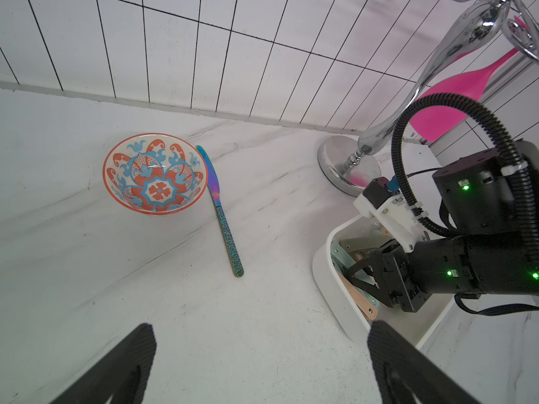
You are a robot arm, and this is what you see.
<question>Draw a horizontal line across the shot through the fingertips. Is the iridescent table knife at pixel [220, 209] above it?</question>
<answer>yes</answer>
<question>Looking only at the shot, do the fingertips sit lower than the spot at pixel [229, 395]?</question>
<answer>no</answer>
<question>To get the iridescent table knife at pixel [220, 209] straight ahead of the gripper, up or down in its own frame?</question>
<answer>down</answer>
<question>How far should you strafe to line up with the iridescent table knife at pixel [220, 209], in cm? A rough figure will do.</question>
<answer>5 cm to the left</answer>
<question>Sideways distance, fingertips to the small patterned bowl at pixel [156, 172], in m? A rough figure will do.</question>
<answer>0.14 m to the left</answer>
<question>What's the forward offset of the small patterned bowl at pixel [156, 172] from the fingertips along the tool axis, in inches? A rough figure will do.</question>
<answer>about 10 in</answer>
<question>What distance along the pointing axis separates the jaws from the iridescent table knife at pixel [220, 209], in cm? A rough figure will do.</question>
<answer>about 24 cm</answer>
